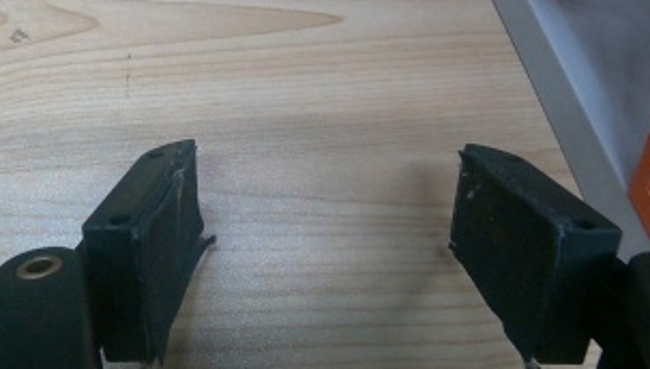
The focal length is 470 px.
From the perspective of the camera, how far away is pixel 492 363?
0.10 metres

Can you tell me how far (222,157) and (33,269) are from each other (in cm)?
5.8

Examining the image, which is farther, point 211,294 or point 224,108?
point 224,108

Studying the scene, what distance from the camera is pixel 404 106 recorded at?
0.432ft

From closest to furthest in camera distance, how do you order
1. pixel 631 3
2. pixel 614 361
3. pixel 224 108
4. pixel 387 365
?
pixel 614 361 < pixel 387 365 < pixel 224 108 < pixel 631 3

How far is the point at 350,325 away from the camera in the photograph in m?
0.10

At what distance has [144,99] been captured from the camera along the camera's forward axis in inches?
4.71

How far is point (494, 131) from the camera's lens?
0.13 metres

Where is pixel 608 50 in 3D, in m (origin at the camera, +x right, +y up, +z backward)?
(0.080, 0.038, -0.138)

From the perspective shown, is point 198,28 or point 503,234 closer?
point 503,234

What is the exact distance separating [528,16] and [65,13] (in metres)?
0.14

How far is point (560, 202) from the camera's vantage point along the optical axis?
7.4 cm

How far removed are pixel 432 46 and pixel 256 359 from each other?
0.338 ft

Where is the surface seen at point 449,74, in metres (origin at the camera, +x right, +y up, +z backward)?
(0.036, 0.033, -0.139)

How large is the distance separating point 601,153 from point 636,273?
64mm

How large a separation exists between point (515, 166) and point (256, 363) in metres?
0.06

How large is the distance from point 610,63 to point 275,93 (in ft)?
0.31

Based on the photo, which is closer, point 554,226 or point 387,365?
point 554,226

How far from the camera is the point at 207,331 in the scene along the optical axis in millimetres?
97

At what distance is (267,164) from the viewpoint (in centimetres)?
11.7

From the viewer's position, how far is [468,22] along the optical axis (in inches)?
5.94

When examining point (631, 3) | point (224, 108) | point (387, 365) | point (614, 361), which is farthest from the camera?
point (631, 3)

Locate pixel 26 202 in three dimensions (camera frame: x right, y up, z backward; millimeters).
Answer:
(-69, -4, -102)
